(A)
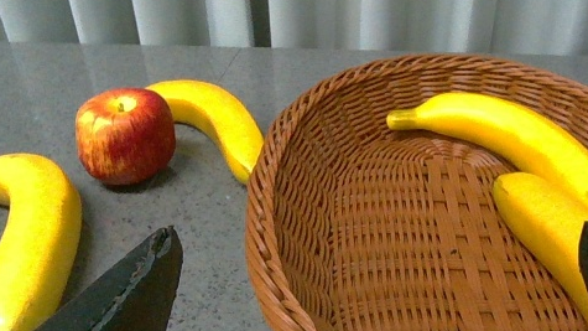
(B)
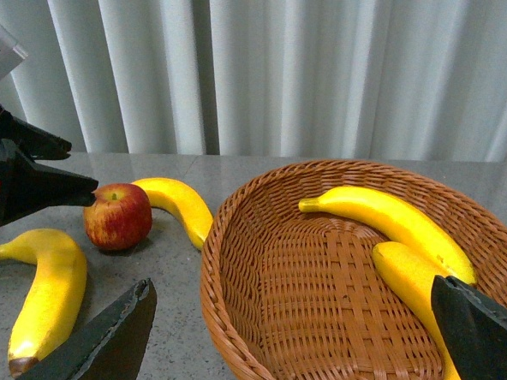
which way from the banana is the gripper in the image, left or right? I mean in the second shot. right
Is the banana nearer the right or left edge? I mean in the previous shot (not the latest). left
